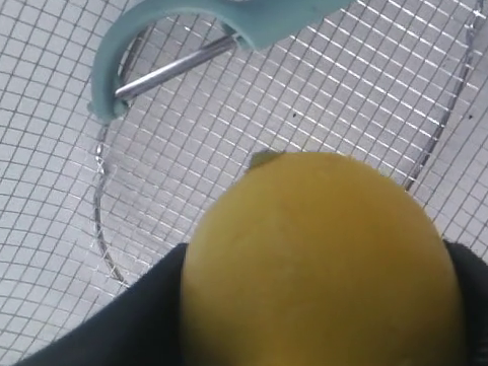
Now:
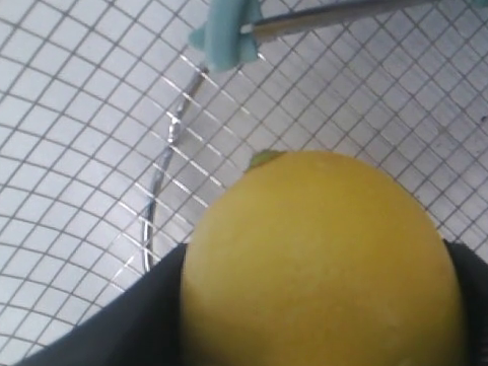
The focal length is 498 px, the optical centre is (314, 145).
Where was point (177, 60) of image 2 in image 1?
[91, 120]
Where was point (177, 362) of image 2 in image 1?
on the gripper
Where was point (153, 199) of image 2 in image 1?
[95, 208]
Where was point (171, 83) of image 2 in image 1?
[91, 135]
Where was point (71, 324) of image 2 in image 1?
[67, 302]
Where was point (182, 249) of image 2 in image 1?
on the gripper
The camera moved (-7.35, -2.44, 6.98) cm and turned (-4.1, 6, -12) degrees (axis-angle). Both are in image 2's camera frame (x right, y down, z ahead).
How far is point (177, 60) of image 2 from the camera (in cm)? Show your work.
Match in image 1: (91, 120)
Lens distortion: small
With the camera's turn undone = (91, 120) rotated by (4.1, -6, 12) degrees = (38, 27)
Disparity in x = 38 - 177 = -139 px
Pixels from centre = 38 - 314 = -276 px
Depth = (focal length × move right - pixels from centre × move ahead) / disparity = (498 × (-7.35) - (-276) × 6.98) / (-139) = (-3660.3 - (-1926.48)) / (-139) = -1733.82 / (-139) = 12.5 cm
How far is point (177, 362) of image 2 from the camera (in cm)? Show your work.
Match in image 1: it moves with the camera, so can't triangulate
Estimated depth ≈ 9.6 cm
